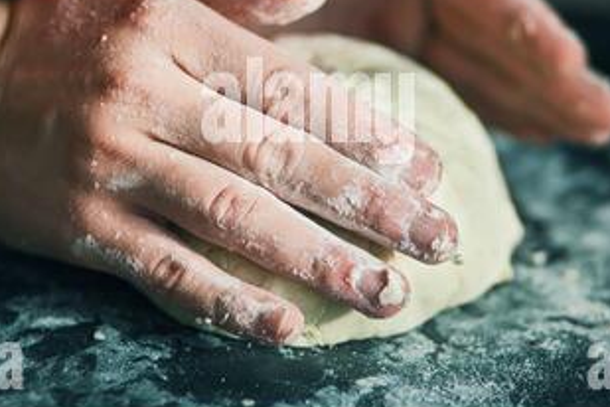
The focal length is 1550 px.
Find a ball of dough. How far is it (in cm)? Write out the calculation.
Location: (455, 196)
Opposite edges: (391, 334), (423, 70)
Apparent size = √((423 - 391)² + (334 - 70)²) = 266 px
Actual size ≈ 9.5 cm
Distance = focal length · actual size / apparent size = 1550 · 9.5 / 266 = 55.4 cm
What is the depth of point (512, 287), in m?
0.563
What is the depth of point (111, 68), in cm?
51.1
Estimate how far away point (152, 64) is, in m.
0.511
